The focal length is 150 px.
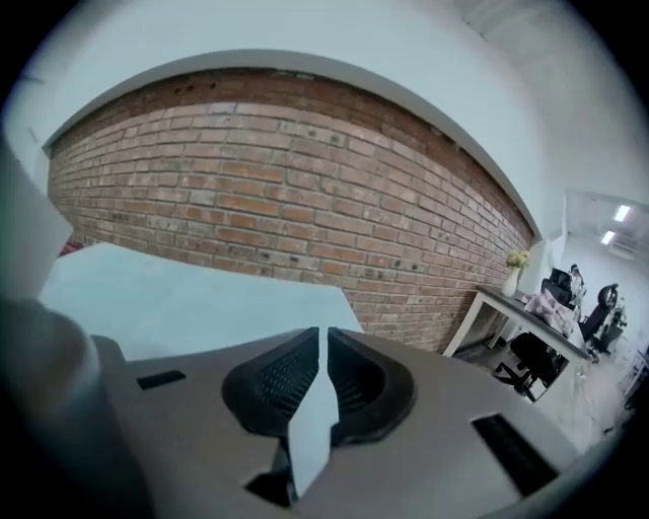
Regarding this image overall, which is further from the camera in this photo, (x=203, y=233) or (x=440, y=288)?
(x=440, y=288)

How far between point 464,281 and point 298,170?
3.740 ft

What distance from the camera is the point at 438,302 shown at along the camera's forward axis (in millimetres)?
786

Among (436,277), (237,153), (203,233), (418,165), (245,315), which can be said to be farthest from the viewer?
(436,277)

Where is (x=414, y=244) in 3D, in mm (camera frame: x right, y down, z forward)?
(404, -49, 644)

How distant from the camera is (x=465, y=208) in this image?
25.25 inches

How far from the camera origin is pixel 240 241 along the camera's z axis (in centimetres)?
52.4

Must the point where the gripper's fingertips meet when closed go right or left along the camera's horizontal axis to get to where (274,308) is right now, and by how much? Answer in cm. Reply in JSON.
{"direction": "left", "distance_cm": 8.3}

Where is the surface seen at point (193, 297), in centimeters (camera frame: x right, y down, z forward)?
(-23.3, 7.4, 21.5)

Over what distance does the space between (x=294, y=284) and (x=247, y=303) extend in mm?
126

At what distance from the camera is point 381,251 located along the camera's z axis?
625 millimetres

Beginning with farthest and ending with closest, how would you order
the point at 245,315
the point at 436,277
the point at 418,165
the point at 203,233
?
the point at 436,277, the point at 418,165, the point at 203,233, the point at 245,315

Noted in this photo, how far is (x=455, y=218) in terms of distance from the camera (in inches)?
25.42

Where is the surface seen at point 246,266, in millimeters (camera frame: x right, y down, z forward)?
(-304, 41, 552)

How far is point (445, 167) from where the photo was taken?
22.09 inches

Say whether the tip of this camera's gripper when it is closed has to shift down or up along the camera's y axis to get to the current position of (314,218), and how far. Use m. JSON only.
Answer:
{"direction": "up", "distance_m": 0.187}

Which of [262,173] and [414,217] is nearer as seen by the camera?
[262,173]

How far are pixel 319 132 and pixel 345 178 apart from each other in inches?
7.63

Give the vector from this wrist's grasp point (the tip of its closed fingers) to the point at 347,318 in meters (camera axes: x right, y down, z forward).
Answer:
(0.047, 0.064, 0.162)

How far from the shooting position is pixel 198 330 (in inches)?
6.26

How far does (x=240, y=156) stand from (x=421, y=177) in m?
0.719

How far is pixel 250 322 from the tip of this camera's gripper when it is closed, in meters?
0.153

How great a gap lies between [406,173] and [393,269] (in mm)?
415

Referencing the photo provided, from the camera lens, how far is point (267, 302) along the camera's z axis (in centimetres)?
26.5

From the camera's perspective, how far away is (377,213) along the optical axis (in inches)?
22.69

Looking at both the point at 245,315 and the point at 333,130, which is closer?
the point at 245,315

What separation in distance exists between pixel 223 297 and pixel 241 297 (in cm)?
3.4
